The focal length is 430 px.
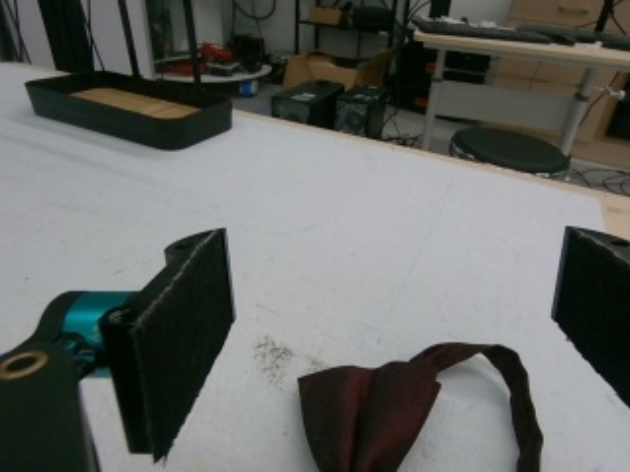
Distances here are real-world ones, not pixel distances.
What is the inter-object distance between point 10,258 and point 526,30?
1.682 meters

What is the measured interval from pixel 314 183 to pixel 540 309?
199mm

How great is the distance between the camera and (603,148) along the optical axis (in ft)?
7.292

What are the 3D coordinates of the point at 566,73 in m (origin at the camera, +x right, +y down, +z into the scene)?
(1.276, -0.827, 2.069)

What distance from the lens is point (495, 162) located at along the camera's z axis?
3.391ft

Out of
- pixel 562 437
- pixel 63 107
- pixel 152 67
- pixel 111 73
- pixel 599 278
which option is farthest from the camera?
pixel 152 67

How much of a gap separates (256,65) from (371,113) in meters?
1.627

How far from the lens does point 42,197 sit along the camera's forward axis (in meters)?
0.320

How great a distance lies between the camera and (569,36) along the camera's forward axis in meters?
1.425

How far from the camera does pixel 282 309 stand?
22.9cm

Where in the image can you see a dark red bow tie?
(404,400)

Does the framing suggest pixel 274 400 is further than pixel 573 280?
Yes

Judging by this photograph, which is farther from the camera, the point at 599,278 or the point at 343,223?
the point at 343,223

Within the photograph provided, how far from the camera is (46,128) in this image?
435 millimetres

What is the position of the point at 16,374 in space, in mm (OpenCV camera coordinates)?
(-38, 18, 58)

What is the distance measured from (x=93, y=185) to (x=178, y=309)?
0.302 metres

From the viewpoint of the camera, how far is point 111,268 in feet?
0.832

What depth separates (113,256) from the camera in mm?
263
